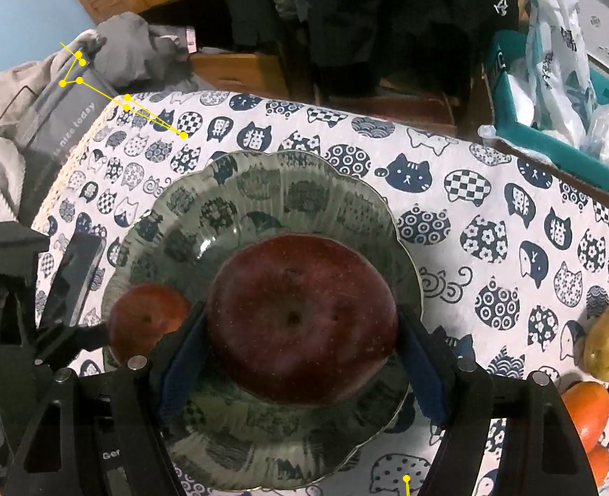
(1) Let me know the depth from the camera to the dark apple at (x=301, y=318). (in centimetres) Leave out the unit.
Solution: 8.5
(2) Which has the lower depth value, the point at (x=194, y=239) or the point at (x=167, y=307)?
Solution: point at (x=167, y=307)
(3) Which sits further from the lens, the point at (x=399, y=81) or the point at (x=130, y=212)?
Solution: point at (x=399, y=81)
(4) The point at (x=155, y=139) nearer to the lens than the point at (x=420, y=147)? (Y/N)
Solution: N
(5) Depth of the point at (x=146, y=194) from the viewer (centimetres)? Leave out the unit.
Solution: 29.3
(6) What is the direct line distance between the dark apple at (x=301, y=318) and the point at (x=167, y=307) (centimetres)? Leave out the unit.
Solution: 13.3
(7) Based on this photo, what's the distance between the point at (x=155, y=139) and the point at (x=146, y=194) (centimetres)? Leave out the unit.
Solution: 8.0
